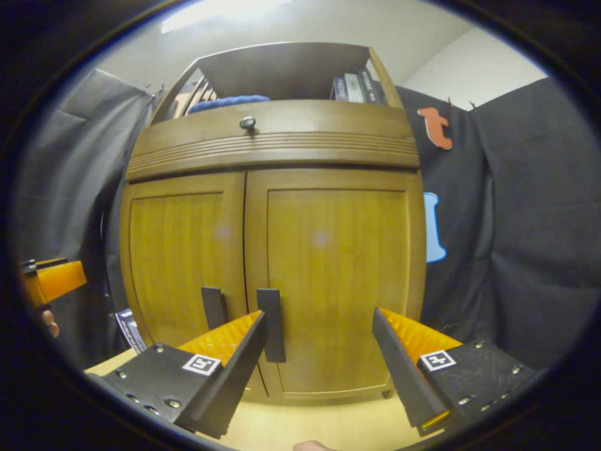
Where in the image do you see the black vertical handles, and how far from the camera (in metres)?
[273,326], 0.237 metres

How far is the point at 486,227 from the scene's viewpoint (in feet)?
2.116

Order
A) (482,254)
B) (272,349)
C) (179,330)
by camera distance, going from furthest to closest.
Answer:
(482,254), (179,330), (272,349)

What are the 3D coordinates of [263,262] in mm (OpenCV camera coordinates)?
(-53, 59, 270)

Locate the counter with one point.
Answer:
(317, 426)

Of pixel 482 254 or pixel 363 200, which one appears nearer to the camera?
pixel 363 200

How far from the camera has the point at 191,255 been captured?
273 mm

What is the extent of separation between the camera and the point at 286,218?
0.901ft

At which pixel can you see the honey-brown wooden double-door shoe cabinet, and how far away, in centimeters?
[273, 250], 27.2 centimeters

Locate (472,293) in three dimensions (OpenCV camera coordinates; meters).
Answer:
(0.832, 0.377, 0.645)

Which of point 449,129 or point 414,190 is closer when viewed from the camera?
point 414,190

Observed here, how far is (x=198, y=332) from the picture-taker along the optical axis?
26.1cm

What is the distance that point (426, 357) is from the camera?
6.3 cm

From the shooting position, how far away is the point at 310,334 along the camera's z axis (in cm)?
25.9

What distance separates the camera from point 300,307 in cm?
26.3

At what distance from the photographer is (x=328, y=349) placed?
0.256 metres

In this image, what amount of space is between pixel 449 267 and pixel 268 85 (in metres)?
1.140

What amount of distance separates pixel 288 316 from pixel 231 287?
0.313 ft

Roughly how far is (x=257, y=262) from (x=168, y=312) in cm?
20.7

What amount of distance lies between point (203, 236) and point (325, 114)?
29.8 centimetres
